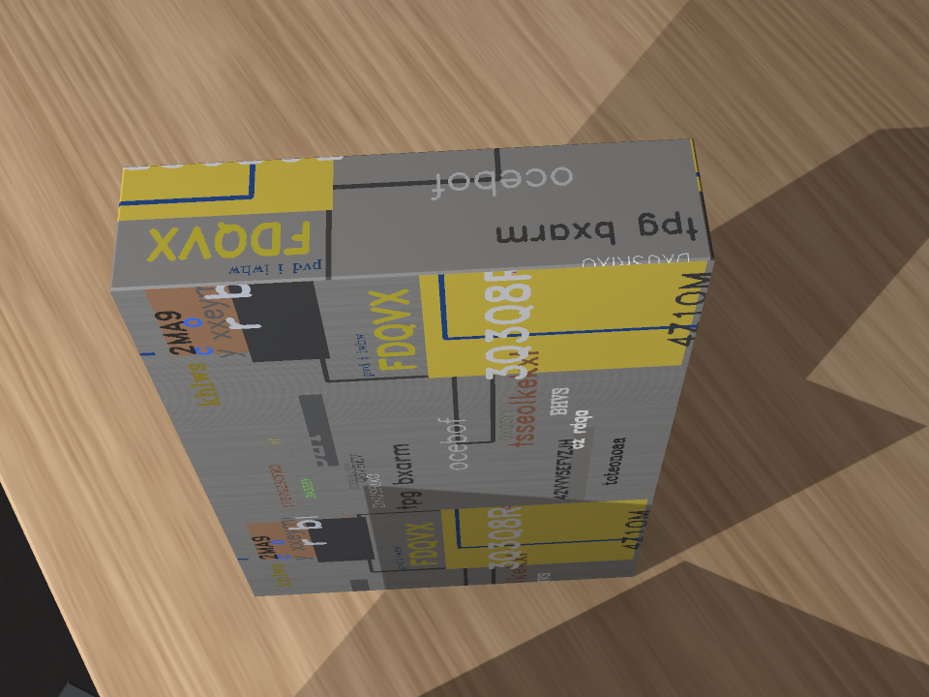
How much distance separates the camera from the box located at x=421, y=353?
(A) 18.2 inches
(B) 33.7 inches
(A) 18.2 inches
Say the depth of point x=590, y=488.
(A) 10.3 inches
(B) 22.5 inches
(B) 22.5 inches
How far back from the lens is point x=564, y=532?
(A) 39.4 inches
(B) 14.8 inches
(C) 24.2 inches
(C) 24.2 inches
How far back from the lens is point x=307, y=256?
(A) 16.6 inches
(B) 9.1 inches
(A) 16.6 inches
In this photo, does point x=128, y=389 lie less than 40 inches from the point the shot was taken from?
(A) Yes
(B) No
(A) Yes
